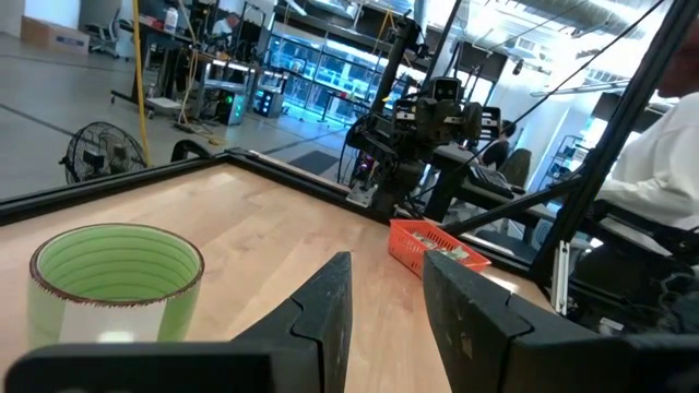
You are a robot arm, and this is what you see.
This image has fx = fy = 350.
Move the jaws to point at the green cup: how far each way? 173 mm left, 73 mm down
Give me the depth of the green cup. Roughly 240 mm
